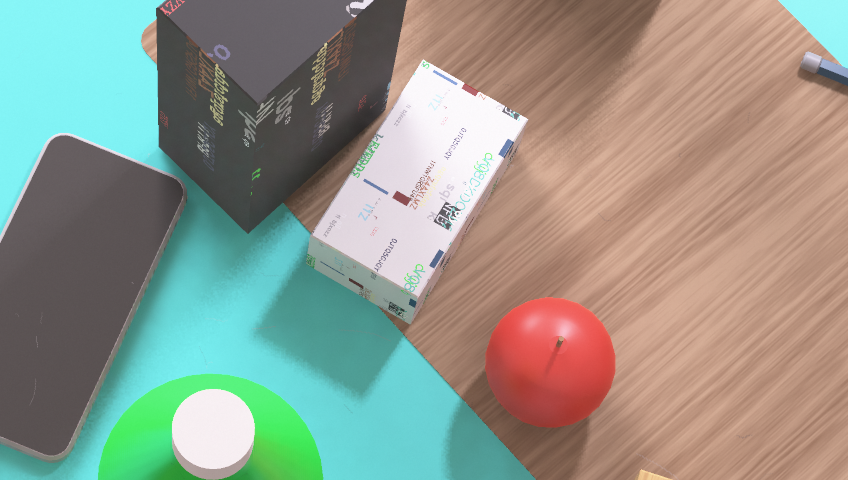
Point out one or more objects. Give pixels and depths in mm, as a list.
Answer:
- phone (74,284): 1285 mm

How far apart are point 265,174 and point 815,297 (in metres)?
0.289

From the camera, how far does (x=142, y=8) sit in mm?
1346

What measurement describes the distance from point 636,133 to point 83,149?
0.919 ft

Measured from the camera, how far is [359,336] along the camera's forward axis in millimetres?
1298

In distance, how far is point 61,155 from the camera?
4.287 ft

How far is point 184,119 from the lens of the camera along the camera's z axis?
125.1 centimetres

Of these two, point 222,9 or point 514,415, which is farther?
point 514,415

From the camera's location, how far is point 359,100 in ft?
4.206

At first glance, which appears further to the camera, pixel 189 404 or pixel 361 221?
pixel 361 221

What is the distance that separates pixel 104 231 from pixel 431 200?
0.533 feet

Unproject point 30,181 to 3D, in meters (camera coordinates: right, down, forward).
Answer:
(-0.194, -0.029, 1.301)

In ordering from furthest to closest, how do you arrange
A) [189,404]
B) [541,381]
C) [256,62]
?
1. [541,381]
2. [256,62]
3. [189,404]

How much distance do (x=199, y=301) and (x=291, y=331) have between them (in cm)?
4.8

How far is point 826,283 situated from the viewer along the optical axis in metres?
1.328

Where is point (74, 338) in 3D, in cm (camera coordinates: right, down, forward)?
(-16.9, 4.8, 127.6)

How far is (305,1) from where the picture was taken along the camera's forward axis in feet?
3.833

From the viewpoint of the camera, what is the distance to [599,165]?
133.8cm
